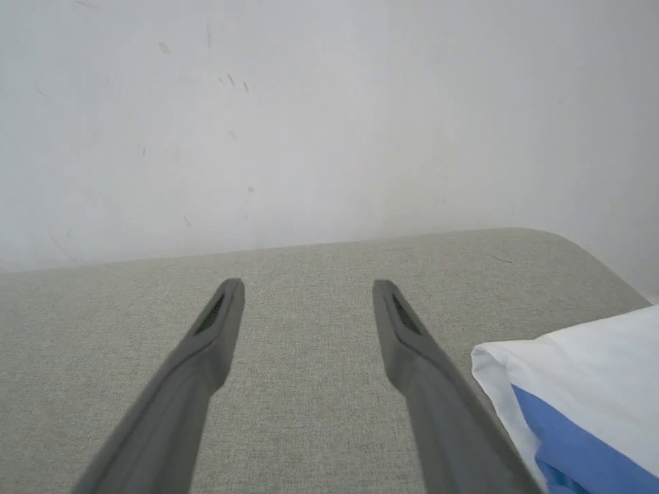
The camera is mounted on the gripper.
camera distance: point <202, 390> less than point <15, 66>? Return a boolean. True
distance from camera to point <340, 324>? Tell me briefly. Close to 0.320 metres.
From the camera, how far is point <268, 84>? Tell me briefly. Approximately 0.467 metres.
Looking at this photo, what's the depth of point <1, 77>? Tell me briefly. About 0.442 metres.
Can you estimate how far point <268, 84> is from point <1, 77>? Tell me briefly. Somewhere around 0.390 metres.
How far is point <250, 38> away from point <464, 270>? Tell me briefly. I'd say 0.399 metres.
